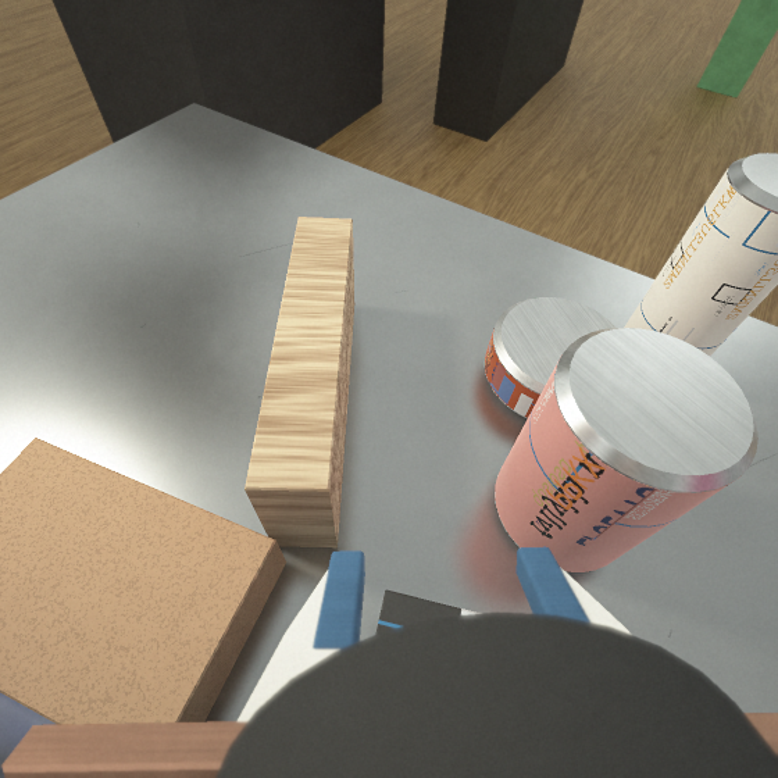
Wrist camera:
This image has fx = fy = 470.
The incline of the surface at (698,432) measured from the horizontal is 0°.
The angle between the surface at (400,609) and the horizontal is 0°.
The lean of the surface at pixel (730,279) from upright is 0°.
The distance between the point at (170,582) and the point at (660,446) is 8 in.
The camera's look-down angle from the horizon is 54°.
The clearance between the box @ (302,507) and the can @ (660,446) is 3 in.
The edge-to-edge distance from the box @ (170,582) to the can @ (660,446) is 4 in.
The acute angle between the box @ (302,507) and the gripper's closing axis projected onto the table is 89°.
